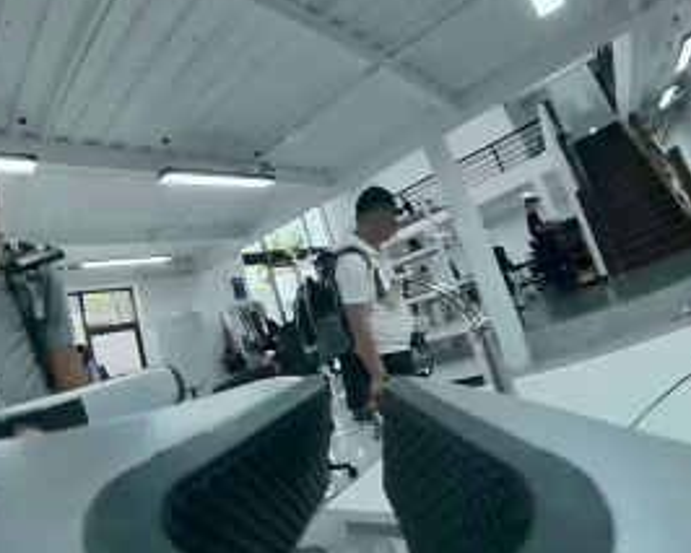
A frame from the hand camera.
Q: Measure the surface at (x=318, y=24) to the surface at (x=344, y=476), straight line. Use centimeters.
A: 316.4 cm
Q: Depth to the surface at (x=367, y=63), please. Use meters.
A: 2.663 m
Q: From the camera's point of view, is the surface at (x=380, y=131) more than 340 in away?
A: no
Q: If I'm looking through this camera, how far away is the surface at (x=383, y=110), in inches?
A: 152.1 in
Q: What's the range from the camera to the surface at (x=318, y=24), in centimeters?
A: 220.4 cm
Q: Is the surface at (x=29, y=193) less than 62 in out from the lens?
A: no
